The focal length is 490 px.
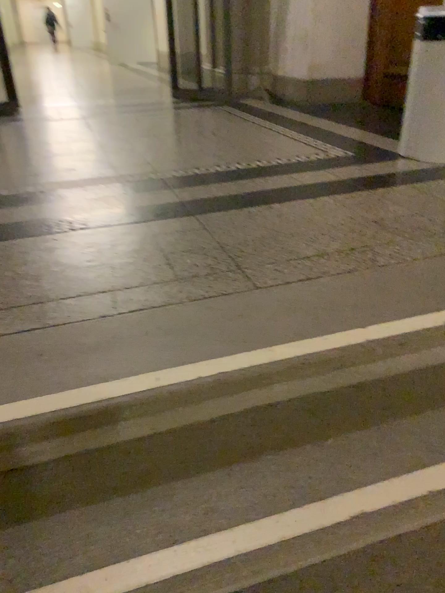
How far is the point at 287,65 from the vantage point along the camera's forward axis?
4.64 m

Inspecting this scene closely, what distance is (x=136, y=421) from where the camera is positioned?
1.11m

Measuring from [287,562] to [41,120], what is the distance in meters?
4.24

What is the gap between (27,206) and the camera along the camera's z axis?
2.19m

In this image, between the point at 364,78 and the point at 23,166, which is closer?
the point at 23,166

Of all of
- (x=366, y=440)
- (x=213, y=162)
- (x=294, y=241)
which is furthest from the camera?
(x=213, y=162)

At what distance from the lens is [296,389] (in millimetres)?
1228

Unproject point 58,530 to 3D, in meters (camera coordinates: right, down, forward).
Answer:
(-0.31, 0.45, 0.92)

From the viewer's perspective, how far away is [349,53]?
4.44 m

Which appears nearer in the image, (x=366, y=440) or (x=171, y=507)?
(x=171, y=507)

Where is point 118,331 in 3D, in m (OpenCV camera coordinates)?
(-0.26, 0.10, 1.24)

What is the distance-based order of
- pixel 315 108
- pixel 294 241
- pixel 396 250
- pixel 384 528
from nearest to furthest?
1. pixel 384 528
2. pixel 396 250
3. pixel 294 241
4. pixel 315 108

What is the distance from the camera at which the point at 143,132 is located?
11.9 ft

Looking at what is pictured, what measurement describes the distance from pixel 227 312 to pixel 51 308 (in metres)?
0.49

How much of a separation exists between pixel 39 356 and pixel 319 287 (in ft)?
2.54

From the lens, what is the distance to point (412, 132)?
8.46 feet

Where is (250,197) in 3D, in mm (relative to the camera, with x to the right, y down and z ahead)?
(129, -417, 2197)

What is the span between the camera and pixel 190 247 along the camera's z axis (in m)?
1.70

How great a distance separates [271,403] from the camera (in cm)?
121

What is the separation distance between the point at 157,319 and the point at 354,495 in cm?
63

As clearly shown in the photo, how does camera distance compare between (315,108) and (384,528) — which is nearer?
(384,528)

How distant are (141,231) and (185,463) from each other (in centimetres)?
102

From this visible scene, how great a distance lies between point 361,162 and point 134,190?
4.10 feet
